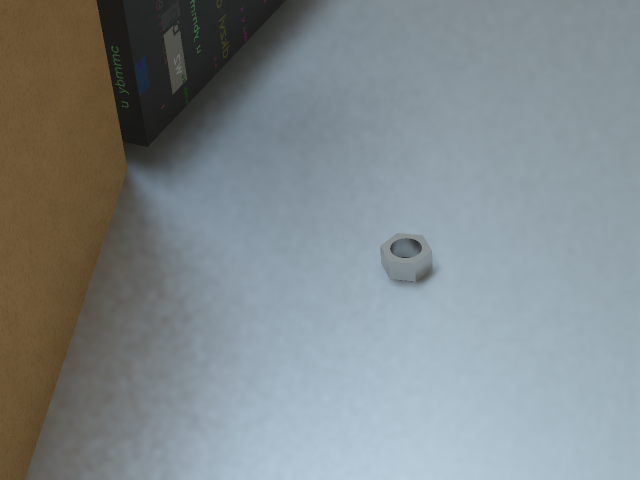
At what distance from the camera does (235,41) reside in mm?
494

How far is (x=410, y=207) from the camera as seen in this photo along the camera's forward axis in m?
0.420

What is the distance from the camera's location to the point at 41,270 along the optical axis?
0.357 meters

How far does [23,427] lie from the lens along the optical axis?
1.125 feet

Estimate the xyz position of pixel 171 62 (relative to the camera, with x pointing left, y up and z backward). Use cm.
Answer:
(4.8, 5.8, -45.6)

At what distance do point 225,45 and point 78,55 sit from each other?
105mm

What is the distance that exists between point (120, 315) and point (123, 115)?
0.281 ft

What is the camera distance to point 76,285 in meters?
0.389

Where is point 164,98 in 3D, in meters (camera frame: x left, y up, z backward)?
(0.051, 0.046, -0.457)

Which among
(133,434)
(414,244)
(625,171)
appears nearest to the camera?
(133,434)

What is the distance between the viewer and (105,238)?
1.372 ft

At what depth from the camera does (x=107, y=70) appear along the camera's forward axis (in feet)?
1.382

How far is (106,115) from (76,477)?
12.3 centimetres

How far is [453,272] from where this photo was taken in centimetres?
39.5

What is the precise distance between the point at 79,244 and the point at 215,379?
5.8 cm

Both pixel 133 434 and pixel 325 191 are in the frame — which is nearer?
pixel 133 434

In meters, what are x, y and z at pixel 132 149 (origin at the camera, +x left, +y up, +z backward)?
(0.061, 0.029, -0.454)

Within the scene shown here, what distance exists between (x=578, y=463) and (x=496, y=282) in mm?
70

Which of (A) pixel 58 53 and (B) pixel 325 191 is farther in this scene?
(B) pixel 325 191

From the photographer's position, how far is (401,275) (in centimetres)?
39.2

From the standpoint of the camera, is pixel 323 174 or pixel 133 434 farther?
pixel 323 174

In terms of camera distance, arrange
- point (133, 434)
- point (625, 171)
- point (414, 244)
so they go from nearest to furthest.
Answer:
point (133, 434) < point (414, 244) < point (625, 171)

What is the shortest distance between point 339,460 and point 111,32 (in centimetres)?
16.2
